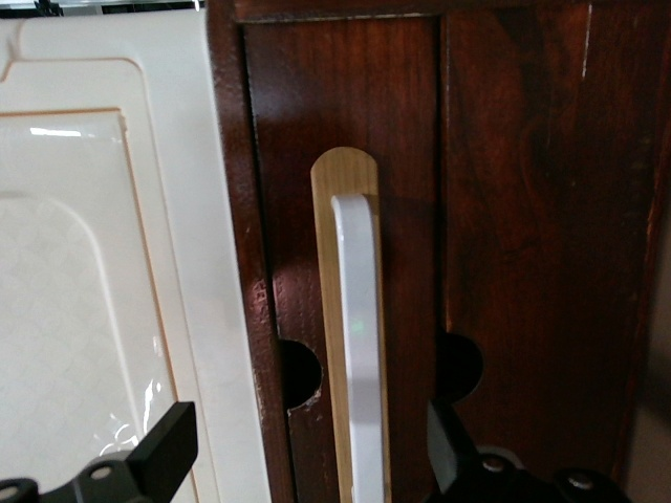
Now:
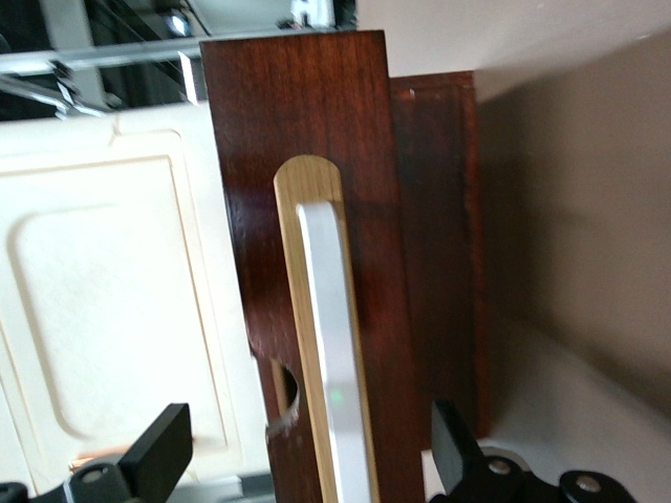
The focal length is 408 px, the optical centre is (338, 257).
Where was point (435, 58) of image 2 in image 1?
out of view
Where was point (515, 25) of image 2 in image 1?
out of view
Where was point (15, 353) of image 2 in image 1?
out of view
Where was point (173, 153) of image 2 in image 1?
[128, 105]
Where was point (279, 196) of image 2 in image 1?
moved
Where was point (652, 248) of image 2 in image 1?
out of view
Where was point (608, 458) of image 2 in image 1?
out of view
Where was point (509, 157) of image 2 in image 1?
out of view
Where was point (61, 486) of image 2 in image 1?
on the gripper
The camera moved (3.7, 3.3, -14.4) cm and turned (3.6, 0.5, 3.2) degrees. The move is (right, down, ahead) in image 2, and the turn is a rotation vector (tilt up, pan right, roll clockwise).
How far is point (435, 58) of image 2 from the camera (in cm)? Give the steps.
Match in image 1: out of view, so can't triangulate
Depth by eye ≈ 38.5 cm
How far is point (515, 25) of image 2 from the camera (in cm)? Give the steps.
Match in image 1: out of view, so can't triangulate
Depth by eye ≈ 24.9 cm
